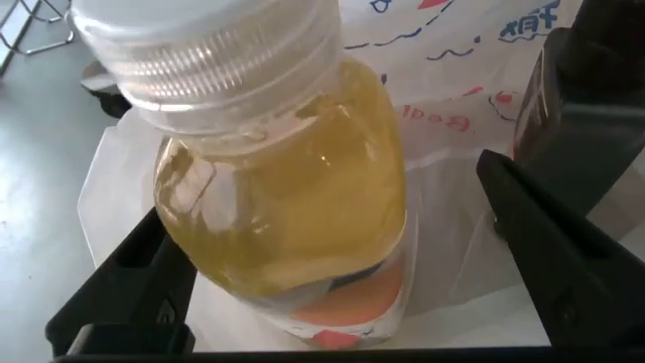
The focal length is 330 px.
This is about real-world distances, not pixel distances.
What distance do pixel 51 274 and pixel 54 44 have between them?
185.2cm

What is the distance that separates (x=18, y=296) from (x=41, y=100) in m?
1.225

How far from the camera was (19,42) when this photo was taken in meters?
2.281

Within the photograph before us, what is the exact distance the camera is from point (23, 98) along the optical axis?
183.7 cm

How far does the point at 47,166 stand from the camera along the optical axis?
146.2 cm

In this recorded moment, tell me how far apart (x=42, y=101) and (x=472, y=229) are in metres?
2.328

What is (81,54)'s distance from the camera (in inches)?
80.94

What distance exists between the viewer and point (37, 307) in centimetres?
104.5

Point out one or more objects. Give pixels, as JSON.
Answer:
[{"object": "bottle", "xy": [292, 202]}]

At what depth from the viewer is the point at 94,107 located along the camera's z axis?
169.2 cm

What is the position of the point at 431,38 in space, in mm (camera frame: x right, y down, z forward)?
(66, -83, 195)

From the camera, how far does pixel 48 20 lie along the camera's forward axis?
242.6cm

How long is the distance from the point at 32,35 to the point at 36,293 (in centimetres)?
218.7

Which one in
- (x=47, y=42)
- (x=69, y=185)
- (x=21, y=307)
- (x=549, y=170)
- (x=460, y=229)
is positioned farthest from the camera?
(x=47, y=42)

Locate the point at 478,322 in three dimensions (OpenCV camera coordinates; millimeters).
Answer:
(67, 61, 139)

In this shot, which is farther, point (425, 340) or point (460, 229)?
point (460, 229)

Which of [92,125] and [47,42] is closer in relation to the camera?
[92,125]

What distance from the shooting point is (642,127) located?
113 millimetres
